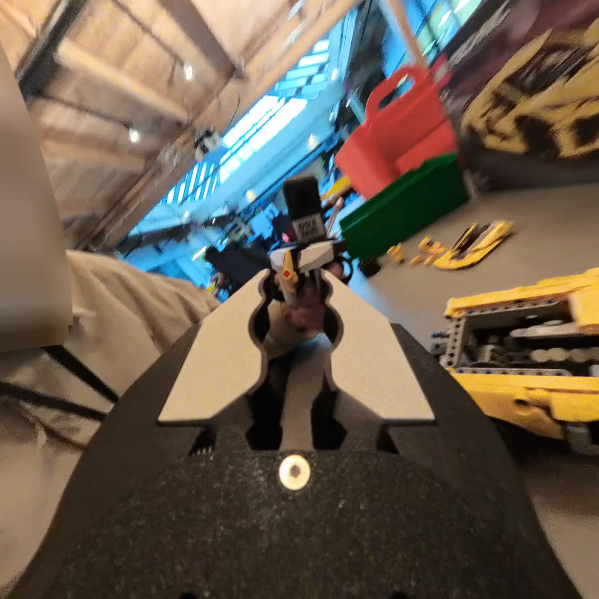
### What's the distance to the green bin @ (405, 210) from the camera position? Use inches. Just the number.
21.8

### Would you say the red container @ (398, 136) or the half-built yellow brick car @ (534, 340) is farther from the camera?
red container

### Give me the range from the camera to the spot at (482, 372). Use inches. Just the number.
6.4

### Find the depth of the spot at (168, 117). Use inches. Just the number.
167.6

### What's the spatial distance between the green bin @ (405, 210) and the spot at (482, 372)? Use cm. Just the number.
47.4

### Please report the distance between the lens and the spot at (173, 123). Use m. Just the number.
4.470

